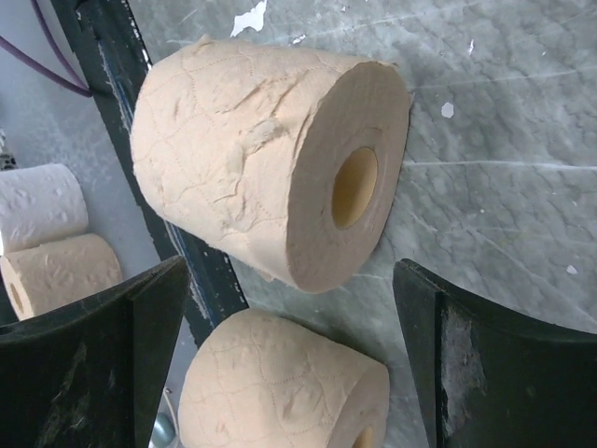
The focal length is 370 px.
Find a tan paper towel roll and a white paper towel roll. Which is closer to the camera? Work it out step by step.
Tan paper towel roll: pixel (268, 148), depth: about 13.8 cm
White paper towel roll: pixel (42, 203), depth: about 46.9 cm
Compare the depths: 13.8 < 46.9
Answer: tan paper towel roll
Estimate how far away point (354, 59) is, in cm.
14.5
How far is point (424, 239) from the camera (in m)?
0.21
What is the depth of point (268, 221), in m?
0.14
